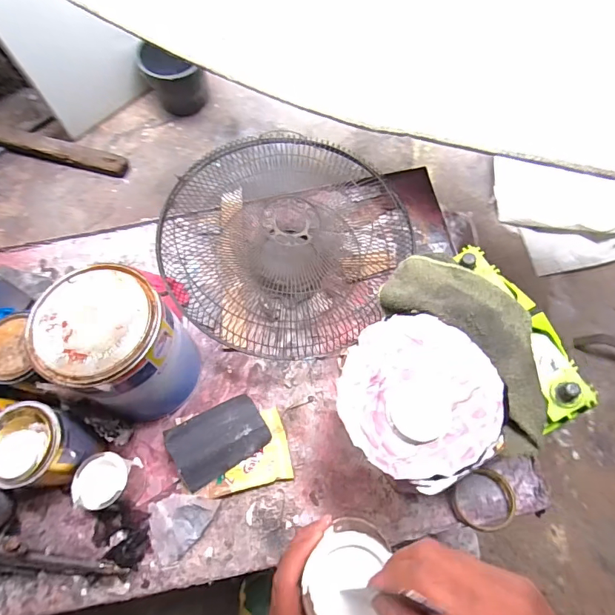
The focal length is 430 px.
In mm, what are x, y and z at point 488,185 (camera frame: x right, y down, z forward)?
(704, -474, 1657)

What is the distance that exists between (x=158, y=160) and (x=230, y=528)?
1607 mm

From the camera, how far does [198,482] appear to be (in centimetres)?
61.4

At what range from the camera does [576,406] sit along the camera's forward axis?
0.46 metres

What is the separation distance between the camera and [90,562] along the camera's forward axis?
1.909ft

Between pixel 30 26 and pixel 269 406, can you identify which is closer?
pixel 269 406

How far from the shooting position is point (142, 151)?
6.004 ft

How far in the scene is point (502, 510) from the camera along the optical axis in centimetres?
60.8

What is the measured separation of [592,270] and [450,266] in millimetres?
1316

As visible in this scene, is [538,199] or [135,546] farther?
[538,199]

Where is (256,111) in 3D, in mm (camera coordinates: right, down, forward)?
(-219, -847, 1842)

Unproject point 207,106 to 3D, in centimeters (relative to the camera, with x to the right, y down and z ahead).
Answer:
(-44.8, -90.4, 191.6)

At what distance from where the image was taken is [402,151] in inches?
68.73

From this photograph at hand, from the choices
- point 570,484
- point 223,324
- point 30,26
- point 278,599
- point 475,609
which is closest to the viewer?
point 475,609

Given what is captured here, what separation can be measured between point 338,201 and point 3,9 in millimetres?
1472

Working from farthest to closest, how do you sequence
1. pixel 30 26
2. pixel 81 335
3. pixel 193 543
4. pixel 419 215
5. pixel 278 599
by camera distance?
pixel 30 26, pixel 419 215, pixel 193 543, pixel 81 335, pixel 278 599

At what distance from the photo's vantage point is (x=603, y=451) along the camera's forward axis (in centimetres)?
128.9

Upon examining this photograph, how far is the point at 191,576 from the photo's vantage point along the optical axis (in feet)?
1.96

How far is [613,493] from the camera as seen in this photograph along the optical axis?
4.072 feet

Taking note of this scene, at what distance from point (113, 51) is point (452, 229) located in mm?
1591

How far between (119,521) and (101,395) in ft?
0.72

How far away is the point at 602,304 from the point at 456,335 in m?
1.31

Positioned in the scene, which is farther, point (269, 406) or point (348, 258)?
point (348, 258)
